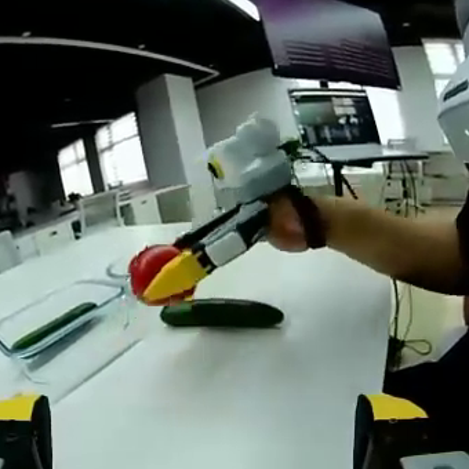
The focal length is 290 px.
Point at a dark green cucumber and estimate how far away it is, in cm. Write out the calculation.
Pixel: (221, 313)
Edges: (160, 313), (282, 313)
Span in pixels = 282 - 160 = 122 px
Physical span ~ 15.4 cm
Depth = focal length * physical span / span in pixels = 290 * 15.4 / 122 = 36.6 cm
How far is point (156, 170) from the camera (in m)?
4.429
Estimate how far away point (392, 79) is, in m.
0.766
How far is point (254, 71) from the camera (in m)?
4.041
